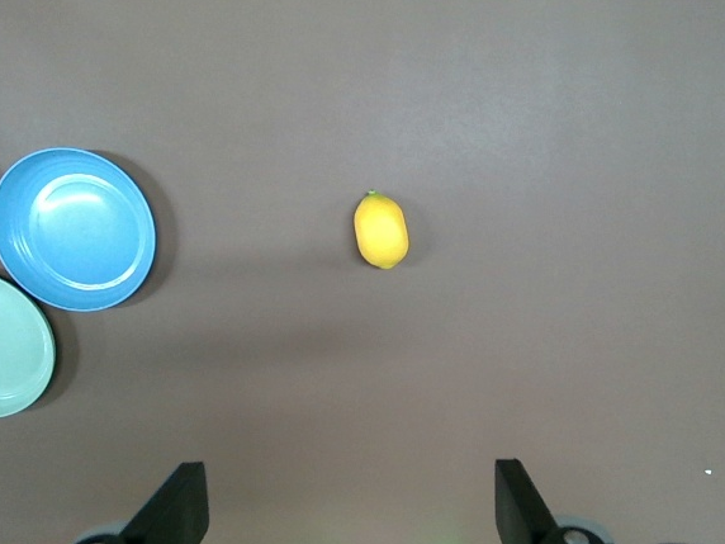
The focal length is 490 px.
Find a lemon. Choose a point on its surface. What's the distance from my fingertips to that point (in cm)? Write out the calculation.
Where the fingertips would meet: pixel (352, 467), depth ≈ 16.4 cm
Lemon: pixel (379, 226), depth ≈ 55.7 cm
Forward = object depth − fingertip depth = 55.7 − 16.4 = 39.3 cm
Right of the fingertips ≈ 0.5 cm
Down from the fingertips ≈ -13.0 cm
Distance = √(forward² + right² + down²) = √(39.3² + 0.5² + (-13.0)²) = 41.4 cm
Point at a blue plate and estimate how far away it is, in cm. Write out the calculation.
Pixel: (72, 230)
Edge pixels: (25, 158), (121, 301)
Size in pixels = √((121 − 25)² + (301 − 158)²) = 172 px
Actual size ≈ 20.0 cm
Depth = focal length × actual size / size in pixels = 490 × 20.0 / 172 = 57.0 cm
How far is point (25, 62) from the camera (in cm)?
57.9
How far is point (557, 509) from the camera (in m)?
0.70
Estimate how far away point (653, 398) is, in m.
0.66
